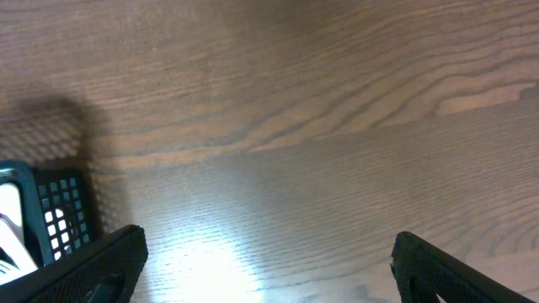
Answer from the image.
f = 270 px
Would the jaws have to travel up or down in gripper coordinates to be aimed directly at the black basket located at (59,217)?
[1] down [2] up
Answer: [1]
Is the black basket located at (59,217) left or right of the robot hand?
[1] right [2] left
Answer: [2]
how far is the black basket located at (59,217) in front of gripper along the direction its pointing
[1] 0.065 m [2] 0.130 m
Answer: [2]
